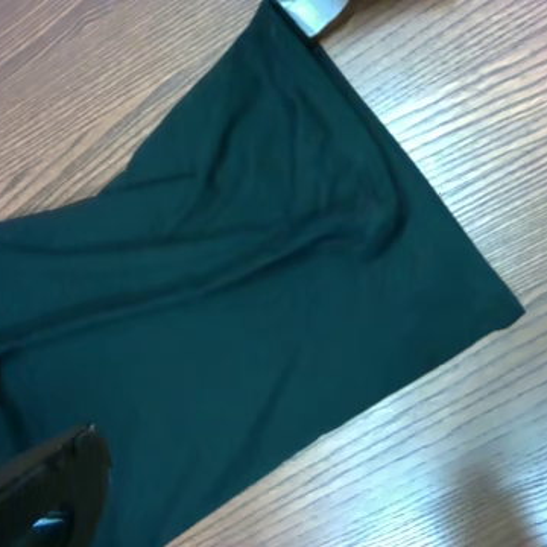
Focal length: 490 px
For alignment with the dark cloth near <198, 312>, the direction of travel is left.
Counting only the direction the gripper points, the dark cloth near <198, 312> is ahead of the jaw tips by 11.0 inches.
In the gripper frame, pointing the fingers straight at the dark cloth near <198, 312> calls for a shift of 4.5 inches left and 5.0 inches down.
